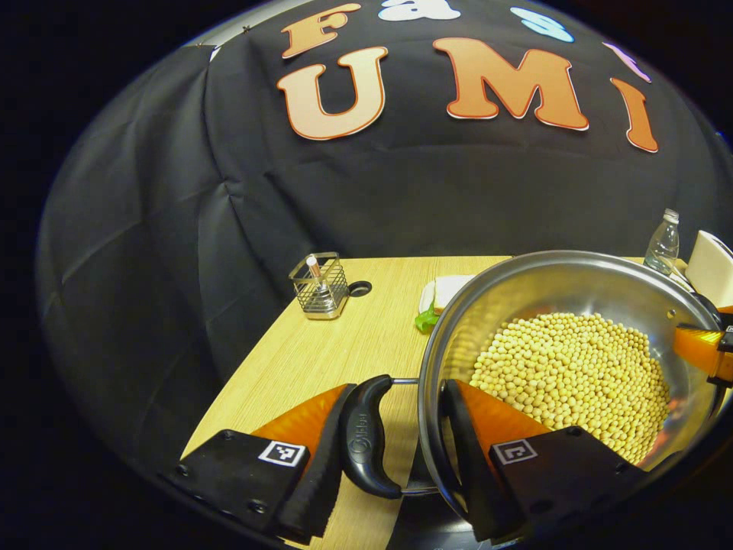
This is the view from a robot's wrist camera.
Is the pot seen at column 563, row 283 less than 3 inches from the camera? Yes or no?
No
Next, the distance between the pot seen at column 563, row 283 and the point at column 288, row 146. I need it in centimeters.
Roughly 66.0 centimeters
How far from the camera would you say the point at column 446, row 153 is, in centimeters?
Roughly 46.2 centimeters
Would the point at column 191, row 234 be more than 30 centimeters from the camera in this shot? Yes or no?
Yes
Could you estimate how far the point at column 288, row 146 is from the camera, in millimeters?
Roughly 533 millimeters
